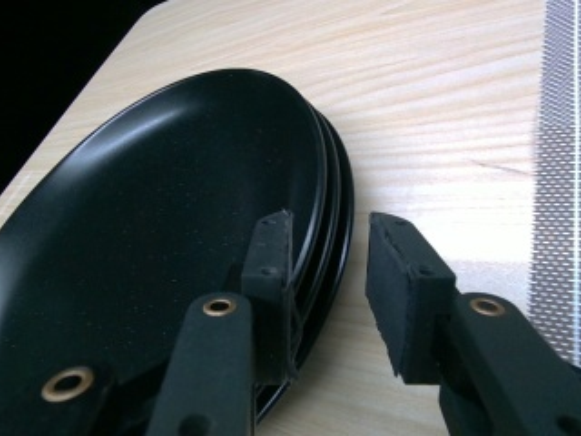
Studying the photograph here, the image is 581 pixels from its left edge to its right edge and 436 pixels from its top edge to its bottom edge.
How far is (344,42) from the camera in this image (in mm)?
261

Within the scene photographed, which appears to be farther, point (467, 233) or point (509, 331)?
point (467, 233)

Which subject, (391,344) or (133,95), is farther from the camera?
(133,95)

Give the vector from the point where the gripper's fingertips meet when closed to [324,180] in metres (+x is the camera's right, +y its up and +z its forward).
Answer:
(0.000, 0.018, 0.011)

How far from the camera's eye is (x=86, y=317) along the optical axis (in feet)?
0.67

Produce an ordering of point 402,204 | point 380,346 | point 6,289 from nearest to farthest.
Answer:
point 380,346 < point 402,204 < point 6,289

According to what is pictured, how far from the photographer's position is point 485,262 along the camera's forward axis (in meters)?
0.14

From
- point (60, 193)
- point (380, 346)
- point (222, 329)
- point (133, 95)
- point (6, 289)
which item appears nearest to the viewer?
point (222, 329)

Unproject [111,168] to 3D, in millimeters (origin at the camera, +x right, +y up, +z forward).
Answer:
(-112, 31, 249)

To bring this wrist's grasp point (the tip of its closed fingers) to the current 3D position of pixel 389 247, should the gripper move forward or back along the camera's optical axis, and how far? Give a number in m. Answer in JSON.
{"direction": "back", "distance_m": 0.025}

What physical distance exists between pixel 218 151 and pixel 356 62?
104mm

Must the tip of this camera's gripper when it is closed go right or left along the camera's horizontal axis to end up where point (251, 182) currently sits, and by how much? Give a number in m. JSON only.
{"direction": "left", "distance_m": 0.029}

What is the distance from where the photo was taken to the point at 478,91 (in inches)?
7.26

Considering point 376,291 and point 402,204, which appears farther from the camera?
point 402,204

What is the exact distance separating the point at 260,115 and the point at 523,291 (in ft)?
0.44

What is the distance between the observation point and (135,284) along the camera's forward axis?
20.3 cm

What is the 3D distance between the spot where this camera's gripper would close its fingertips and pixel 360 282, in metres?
0.05

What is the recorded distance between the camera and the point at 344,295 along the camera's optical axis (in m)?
0.16

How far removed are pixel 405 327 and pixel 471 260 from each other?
79 millimetres

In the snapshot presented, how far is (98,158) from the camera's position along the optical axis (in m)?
0.25

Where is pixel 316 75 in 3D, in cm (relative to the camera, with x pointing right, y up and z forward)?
(1.7, 9.3, 25.6)

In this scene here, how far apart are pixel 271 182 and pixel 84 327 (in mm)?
121

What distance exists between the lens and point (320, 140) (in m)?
0.14

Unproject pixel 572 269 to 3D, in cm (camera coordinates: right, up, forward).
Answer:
(9.1, -1.7, 12.5)

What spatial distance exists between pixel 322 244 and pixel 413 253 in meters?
0.03

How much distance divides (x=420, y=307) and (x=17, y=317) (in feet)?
0.74

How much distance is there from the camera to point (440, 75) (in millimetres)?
202
